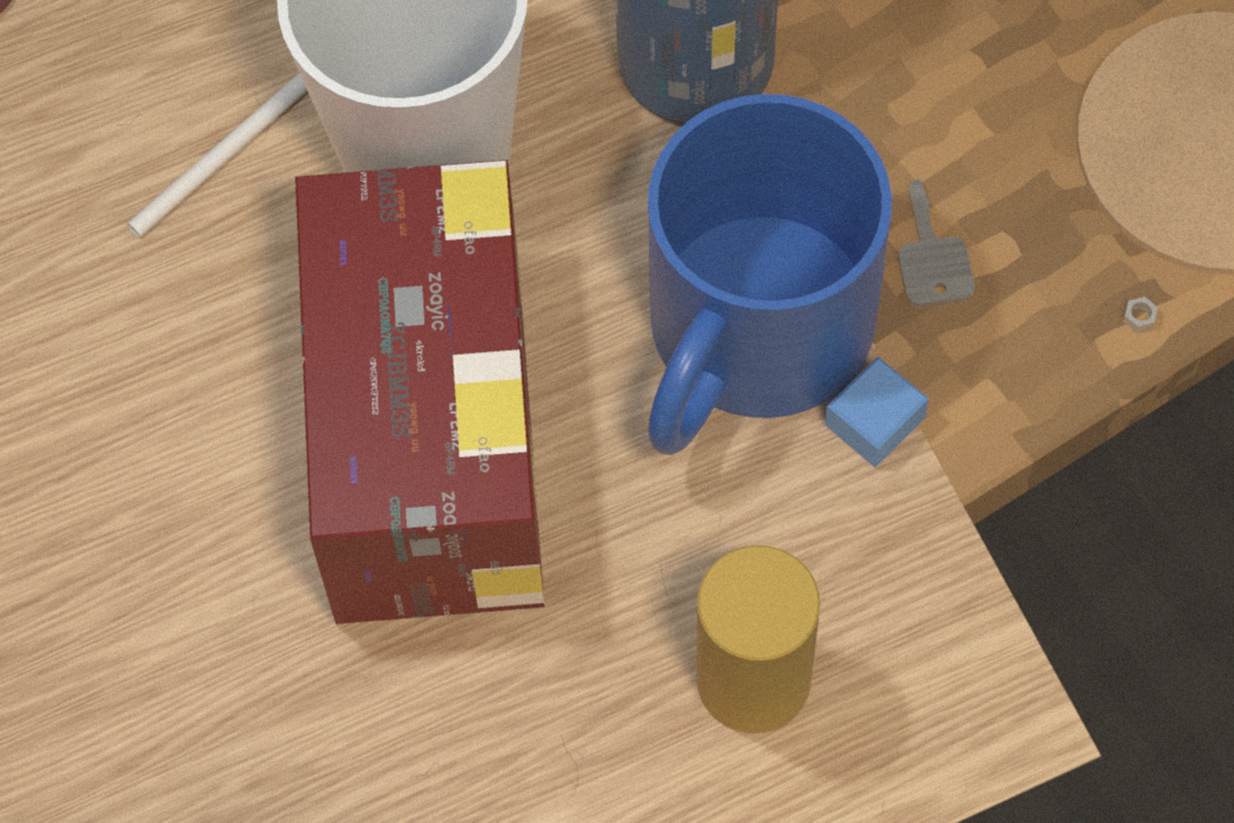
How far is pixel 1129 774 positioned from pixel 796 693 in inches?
29.56

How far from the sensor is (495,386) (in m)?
0.906

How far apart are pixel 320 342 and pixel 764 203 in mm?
168

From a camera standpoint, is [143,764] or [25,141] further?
[25,141]

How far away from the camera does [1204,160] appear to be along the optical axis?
101.4 centimetres

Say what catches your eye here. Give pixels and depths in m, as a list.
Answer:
- block (876, 411): 0.963 m
- cup (410, 66): 1.010 m

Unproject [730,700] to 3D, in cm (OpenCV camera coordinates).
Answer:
(3.4, 8.6, 91.4)

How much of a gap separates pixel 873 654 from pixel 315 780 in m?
0.177

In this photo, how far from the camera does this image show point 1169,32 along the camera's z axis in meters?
1.034

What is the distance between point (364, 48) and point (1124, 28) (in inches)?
10.22

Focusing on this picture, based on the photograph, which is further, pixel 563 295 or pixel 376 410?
pixel 563 295

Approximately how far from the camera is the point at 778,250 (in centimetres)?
100.2

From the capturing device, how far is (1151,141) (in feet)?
3.336

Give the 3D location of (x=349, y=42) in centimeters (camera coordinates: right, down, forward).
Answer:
(-8.6, -11.9, 98.2)

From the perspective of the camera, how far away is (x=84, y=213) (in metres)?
1.017

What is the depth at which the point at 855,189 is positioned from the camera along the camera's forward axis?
957 mm

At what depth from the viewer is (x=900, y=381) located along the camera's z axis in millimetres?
967

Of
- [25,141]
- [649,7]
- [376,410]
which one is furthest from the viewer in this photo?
[25,141]
